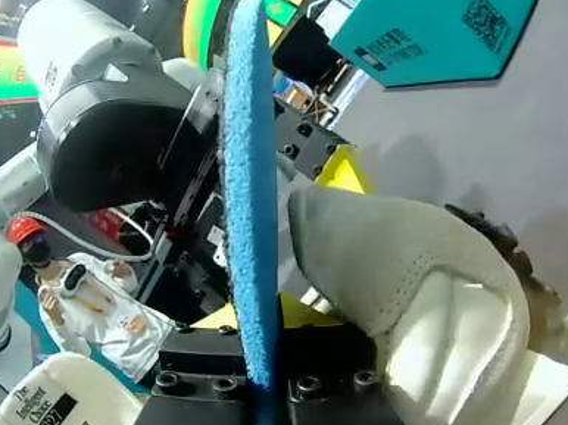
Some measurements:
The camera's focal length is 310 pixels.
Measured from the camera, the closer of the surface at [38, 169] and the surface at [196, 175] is the surface at [196, 175].
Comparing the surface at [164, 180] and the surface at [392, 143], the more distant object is the surface at [392, 143].
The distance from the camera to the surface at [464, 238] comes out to 8.1 cm.
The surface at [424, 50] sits 27.8 cm from the camera.
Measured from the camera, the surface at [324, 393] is 6.6 cm away.
